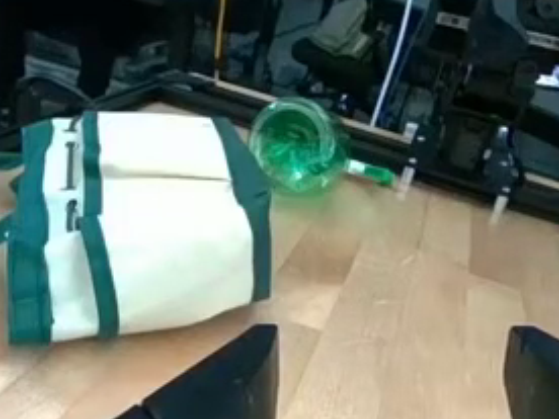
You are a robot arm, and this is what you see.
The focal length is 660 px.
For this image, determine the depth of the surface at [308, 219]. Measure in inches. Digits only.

23.0

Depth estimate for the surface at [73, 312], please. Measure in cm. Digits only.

34.5

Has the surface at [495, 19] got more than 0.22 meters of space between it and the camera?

Yes.

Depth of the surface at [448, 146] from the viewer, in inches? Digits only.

29.0

